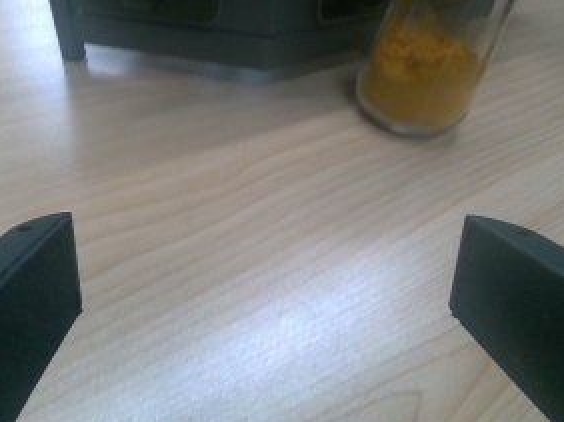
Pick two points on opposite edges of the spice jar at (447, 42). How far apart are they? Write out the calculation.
Actual size ≈ 5.8 cm
Opposite edges: (386, 16), (487, 60)
Apparent size = √((487 - 386)² + (60 - 16)²) = 110 px
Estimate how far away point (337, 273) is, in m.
0.187
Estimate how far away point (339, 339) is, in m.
0.165
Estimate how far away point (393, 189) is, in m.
0.227
